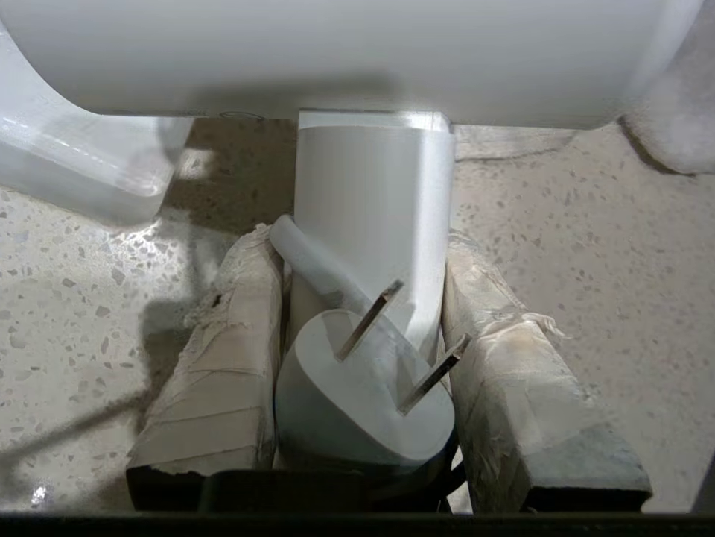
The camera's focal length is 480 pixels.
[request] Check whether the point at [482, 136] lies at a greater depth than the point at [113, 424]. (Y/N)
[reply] Y.
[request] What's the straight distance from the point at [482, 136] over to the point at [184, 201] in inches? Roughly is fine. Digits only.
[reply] 5
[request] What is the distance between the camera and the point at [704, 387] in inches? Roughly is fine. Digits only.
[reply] 11
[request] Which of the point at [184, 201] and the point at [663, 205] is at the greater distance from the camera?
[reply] point at [663, 205]
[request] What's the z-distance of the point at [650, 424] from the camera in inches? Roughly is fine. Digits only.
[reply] 11
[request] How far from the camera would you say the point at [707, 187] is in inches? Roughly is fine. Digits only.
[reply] 11
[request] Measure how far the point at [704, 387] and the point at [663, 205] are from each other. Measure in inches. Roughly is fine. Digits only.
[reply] 4
